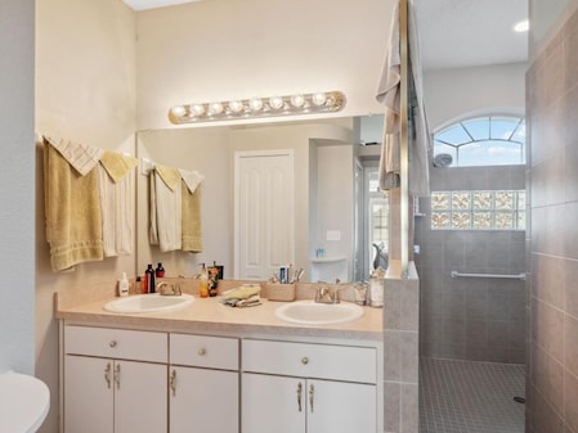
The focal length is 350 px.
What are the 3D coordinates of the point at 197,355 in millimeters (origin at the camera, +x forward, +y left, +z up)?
(1775, 439, -686)

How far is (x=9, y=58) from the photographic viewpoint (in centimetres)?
108

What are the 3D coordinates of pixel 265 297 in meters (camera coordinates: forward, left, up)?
(2.26, 0.14, -0.52)

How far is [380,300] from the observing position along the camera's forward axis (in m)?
1.95

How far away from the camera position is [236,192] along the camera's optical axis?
7.78ft

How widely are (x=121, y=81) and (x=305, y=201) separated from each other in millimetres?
1531

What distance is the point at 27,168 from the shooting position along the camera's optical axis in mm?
1114

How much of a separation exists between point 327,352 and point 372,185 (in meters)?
1.10

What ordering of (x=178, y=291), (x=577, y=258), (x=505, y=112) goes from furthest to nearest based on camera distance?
1. (x=505, y=112)
2. (x=178, y=291)
3. (x=577, y=258)

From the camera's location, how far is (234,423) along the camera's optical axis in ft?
5.58

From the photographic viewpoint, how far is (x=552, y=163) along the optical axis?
62.3 inches

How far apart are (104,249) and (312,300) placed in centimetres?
127

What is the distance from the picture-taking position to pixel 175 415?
1811 mm

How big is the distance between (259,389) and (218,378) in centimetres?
22

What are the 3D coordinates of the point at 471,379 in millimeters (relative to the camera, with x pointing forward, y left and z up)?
(2727, -1519, -1357)

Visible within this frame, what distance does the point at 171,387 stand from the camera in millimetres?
1819

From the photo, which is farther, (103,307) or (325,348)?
(103,307)

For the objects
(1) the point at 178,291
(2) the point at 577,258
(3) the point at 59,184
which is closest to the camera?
(2) the point at 577,258

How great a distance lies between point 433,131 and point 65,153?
9.50 feet

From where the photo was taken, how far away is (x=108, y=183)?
229 centimetres

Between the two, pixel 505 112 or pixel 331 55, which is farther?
pixel 505 112

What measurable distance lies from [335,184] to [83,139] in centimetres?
154
